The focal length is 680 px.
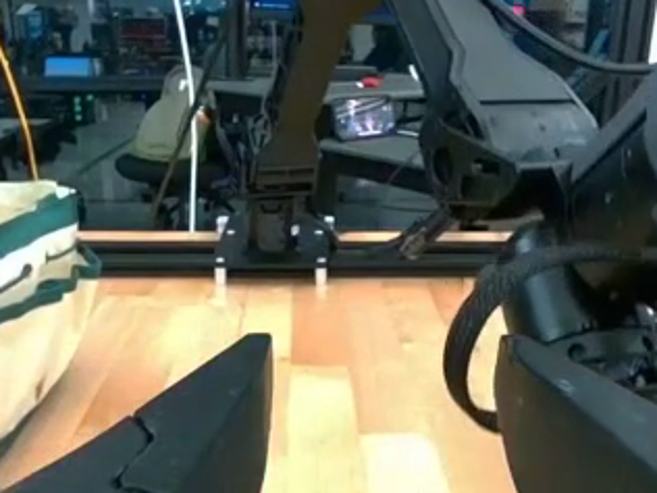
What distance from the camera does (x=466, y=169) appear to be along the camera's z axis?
31.2 cm

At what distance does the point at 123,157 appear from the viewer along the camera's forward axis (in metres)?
2.96

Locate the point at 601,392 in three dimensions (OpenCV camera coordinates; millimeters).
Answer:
(34, 18, 83)

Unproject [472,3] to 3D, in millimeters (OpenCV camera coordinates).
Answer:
(78, -132, 366)

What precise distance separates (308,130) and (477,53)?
1.029 feet

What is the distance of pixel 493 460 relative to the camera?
1.379ft

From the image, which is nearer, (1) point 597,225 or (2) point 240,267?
(1) point 597,225

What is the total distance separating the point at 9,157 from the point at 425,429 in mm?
2066

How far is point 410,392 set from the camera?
19.73 inches

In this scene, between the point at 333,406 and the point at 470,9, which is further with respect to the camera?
the point at 333,406

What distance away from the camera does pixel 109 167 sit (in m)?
3.51

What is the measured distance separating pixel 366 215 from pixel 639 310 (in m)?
0.93

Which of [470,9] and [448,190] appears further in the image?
[470,9]

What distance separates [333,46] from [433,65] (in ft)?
0.69

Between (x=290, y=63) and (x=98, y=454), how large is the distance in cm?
52.5

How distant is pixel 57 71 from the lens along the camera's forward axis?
349.2cm

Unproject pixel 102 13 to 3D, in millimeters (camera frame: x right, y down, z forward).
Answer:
(-1179, -1217, 3486)

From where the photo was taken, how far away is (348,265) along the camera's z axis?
74.0 centimetres

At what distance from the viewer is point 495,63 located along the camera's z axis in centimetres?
33.5

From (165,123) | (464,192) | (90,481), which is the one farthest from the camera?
(165,123)

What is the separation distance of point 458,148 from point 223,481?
260mm

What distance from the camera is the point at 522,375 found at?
9.2 centimetres

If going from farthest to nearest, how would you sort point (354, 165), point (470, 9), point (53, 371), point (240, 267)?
point (354, 165) > point (240, 267) > point (53, 371) > point (470, 9)
